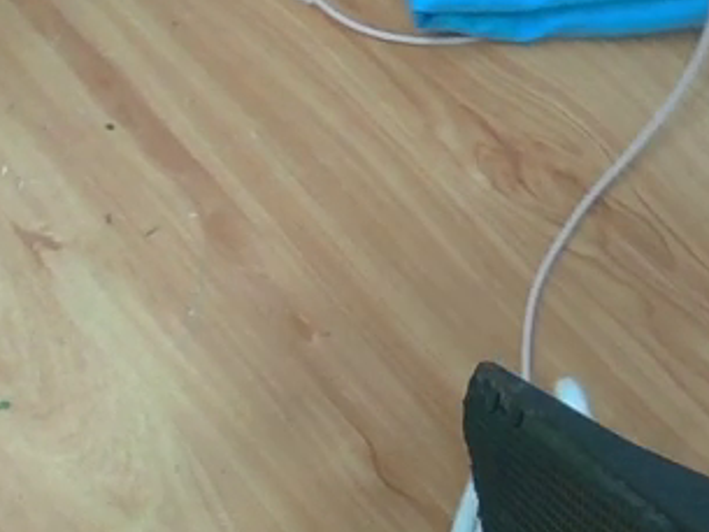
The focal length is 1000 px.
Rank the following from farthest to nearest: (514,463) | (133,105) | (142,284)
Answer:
(133,105)
(142,284)
(514,463)

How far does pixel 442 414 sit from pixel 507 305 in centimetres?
4.7

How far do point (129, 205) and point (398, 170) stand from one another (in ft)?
0.349

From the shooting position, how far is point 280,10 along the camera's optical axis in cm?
41.8

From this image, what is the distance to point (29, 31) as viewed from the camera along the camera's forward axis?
1.371 feet

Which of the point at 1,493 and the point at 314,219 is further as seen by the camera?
the point at 314,219

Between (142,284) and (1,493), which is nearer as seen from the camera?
(1,493)

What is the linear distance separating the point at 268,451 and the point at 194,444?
0.089ft

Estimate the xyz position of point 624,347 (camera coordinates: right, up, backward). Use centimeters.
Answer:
(9.2, -2.8, -36.9)

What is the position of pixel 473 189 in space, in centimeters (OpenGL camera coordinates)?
(4.3, 2.9, -39.0)

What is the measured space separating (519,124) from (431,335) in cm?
9.1

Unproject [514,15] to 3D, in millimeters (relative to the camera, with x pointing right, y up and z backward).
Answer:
(60, 97, -399)

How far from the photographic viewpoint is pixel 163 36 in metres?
0.415

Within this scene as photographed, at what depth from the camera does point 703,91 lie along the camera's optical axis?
1.318 feet

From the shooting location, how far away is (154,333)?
14.68 inches

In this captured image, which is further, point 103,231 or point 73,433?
point 103,231

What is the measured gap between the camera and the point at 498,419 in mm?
135

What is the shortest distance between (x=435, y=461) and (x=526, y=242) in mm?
88

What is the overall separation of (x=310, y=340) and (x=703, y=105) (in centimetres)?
17.3

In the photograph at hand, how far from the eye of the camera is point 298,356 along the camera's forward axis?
369 mm

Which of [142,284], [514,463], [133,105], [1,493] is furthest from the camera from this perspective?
[133,105]

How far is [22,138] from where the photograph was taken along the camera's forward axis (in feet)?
1.315

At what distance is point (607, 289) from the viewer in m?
0.377
